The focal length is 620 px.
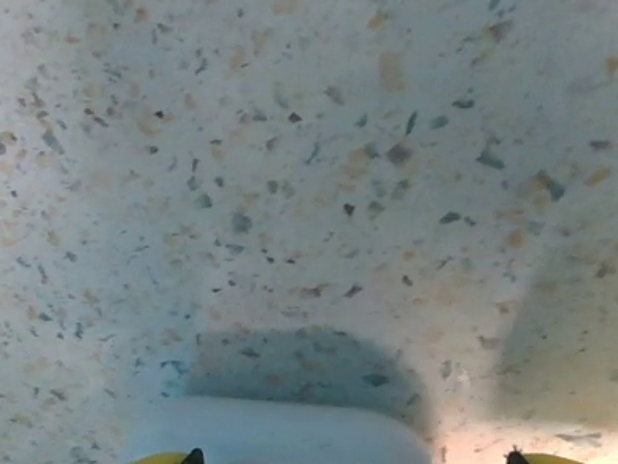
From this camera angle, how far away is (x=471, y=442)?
4.13 inches

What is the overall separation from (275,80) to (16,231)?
0.06 metres

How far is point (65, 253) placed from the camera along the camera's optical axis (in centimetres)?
11.9

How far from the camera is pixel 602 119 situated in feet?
0.25

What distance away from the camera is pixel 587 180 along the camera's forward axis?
3.13 inches

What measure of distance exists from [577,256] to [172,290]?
69 mm

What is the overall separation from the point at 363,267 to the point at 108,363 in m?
0.06

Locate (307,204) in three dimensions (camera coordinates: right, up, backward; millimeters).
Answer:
(0, 4, -96)

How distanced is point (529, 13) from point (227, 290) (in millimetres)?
65

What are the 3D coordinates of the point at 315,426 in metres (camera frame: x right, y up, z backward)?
(0.001, -0.033, -0.105)

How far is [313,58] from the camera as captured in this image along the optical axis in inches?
3.38

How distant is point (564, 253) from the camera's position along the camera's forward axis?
85mm

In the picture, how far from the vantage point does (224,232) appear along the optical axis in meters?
0.10

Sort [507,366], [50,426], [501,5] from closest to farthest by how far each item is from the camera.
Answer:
[501,5], [507,366], [50,426]

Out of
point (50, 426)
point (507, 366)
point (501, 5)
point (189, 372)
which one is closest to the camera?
point (501, 5)

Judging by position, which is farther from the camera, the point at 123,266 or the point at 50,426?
the point at 50,426

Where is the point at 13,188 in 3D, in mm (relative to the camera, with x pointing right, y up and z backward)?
(-54, 8, -116)

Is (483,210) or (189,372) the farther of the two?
(189,372)

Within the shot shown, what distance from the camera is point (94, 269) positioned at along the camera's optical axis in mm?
118

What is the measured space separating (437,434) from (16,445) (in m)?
0.11

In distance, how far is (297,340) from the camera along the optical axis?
0.11 metres

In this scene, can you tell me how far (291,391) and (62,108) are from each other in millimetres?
63
